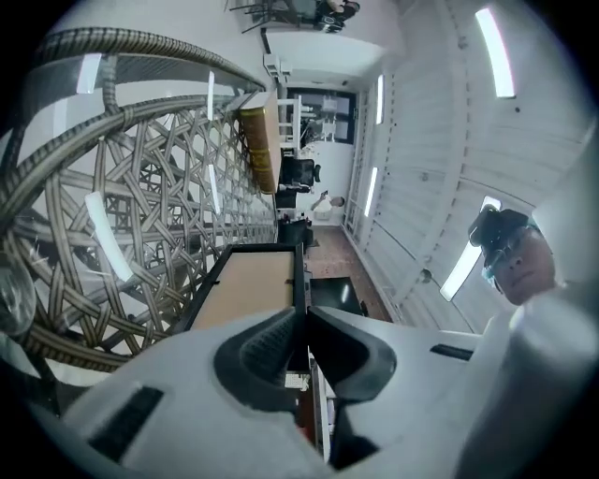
Input: Taking depth into account, what's the distance between the surface at 196,266 and the surface at 393,297?
Output: 10.8 feet
Input: Distance from the surface at 417,228 to the surface at 290,235?
Output: 7.9 feet
Input: At what distance from the camera does the surface at 393,297 appear?
Output: 8.0 feet
Input: If I'm looking through this camera, how far away is the surface at 196,266?
Output: 0.5 feet
Input: How far from the camera would you say the surface at 382,294 is?
Output: 8.3 feet
Input: i need the depth for the surface at 290,235
Output: 9.1 feet
Input: Estimate the distance between the camera and the surface at 340,181.
Output: 16.0 feet
